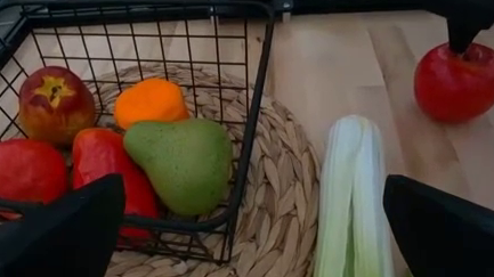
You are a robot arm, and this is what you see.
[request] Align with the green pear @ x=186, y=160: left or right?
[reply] left
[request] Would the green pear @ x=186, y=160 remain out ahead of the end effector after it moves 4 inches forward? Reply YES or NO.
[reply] YES
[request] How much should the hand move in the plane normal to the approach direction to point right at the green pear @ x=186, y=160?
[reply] left 1.7 inches; down 2.5 inches
